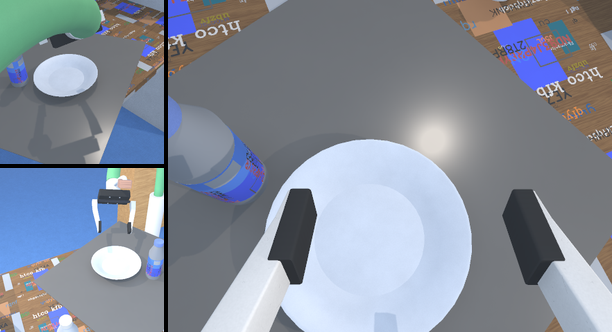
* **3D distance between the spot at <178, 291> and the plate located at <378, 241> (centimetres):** 17.9
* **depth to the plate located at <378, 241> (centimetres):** 29.4
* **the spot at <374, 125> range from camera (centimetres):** 33.1
